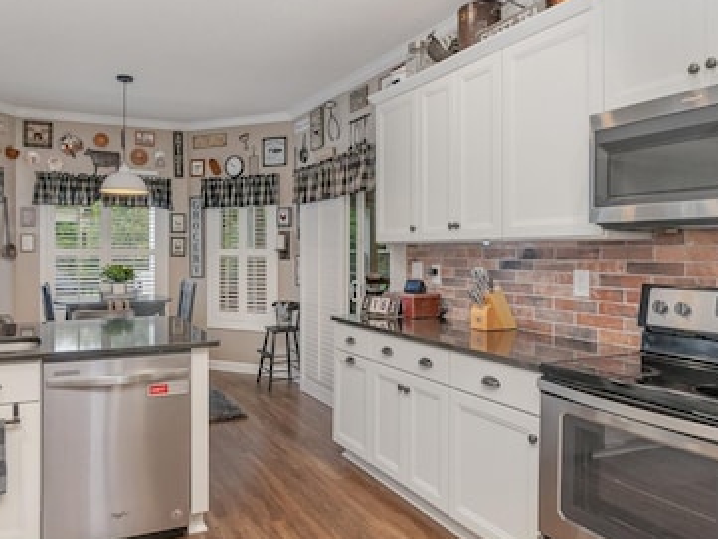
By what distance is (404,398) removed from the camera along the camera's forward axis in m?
3.07

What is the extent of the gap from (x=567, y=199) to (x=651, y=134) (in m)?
0.45

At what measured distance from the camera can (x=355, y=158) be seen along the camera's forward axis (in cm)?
449

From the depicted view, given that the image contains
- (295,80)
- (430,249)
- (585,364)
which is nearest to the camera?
(585,364)

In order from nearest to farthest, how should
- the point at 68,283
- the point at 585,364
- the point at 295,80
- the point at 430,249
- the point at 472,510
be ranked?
the point at 585,364 < the point at 472,510 < the point at 430,249 < the point at 295,80 < the point at 68,283

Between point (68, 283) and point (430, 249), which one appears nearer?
point (430, 249)

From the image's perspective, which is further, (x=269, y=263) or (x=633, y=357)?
(x=269, y=263)

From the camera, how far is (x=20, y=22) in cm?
361

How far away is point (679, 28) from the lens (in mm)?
2103

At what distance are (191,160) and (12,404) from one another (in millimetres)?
4525

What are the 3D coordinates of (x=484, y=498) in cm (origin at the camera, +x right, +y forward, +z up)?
(52, 253, -97)

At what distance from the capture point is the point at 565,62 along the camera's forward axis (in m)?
2.53

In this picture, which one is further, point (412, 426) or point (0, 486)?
point (412, 426)

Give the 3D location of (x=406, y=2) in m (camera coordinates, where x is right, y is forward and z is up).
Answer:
(0.26, 3.45, 1.51)

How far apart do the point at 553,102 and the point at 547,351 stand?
1.04 meters

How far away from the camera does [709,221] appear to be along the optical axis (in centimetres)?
207

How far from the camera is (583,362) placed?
2199 millimetres

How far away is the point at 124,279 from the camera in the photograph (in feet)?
17.5

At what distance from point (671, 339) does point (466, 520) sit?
1134 millimetres

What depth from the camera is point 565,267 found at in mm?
2927

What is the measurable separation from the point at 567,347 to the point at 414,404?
794 mm

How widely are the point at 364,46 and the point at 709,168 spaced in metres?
2.69

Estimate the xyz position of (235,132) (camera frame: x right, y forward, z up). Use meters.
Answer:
(-1.33, 6.33, 1.46)
